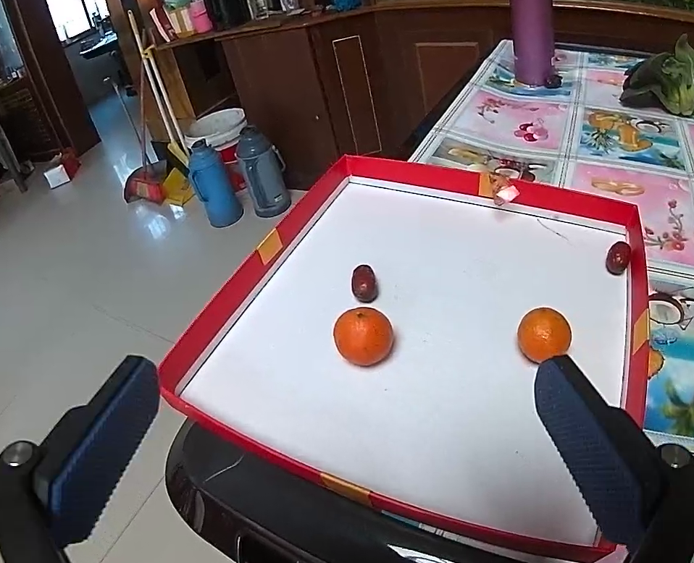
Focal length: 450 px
Taking depth into account, what's the distance between the spot at pixel [353, 231] and the spot at pixel [556, 24]?
Estimated: 47.7 inches.

Taking depth into account, what's the distance between the spot at pixel [234, 459] and the spot at pixel [190, 113]?
Estimated: 80.6 inches.

Taking depth into account, what's the distance between the spot at pixel [652, 252] and the spot at pixel [604, 263]?
Estimated: 2.0 inches.

Tell me the distance from the viewpoint to the spot at pixel [556, 24].
42.6 inches, roughly.

